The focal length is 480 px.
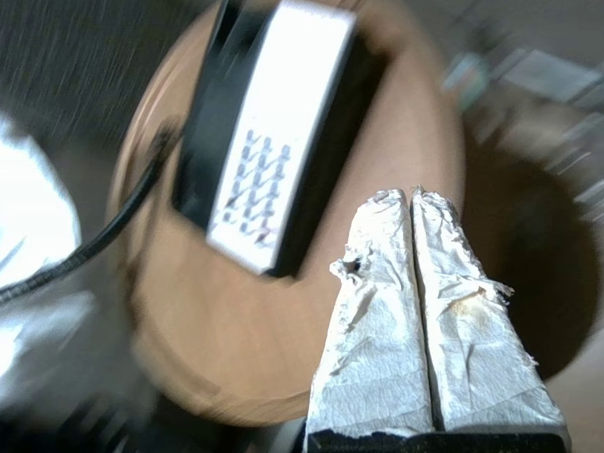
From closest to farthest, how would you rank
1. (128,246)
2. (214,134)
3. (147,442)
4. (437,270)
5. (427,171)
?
(437,270), (427,171), (214,134), (128,246), (147,442)

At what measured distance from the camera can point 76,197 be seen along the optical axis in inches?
28.31

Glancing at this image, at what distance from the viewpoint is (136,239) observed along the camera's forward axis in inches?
21.51

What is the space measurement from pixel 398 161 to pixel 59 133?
0.491 metres

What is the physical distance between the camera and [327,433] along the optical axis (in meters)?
0.069

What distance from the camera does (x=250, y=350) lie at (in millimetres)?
436

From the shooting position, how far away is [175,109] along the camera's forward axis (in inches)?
21.10

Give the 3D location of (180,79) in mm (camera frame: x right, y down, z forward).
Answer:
(-128, -157, 535)

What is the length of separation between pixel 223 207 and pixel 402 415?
0.373 meters

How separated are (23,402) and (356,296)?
803 millimetres

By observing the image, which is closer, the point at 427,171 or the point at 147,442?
the point at 427,171

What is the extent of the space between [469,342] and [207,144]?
39.1 cm

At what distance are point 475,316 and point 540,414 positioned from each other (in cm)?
2.0

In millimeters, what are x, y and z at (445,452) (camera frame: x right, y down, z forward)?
(19, 31, 62)

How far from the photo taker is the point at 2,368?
711 mm

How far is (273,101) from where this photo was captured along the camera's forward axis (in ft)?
1.260

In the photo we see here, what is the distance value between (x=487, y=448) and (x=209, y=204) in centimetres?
39.9

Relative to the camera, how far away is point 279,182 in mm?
384

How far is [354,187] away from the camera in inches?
15.24

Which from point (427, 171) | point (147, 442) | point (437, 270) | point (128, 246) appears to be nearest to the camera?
point (437, 270)

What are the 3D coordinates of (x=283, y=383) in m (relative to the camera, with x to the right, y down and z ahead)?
(-0.014, 0.133, 0.404)

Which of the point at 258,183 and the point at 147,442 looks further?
the point at 147,442

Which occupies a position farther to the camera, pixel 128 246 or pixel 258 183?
pixel 128 246
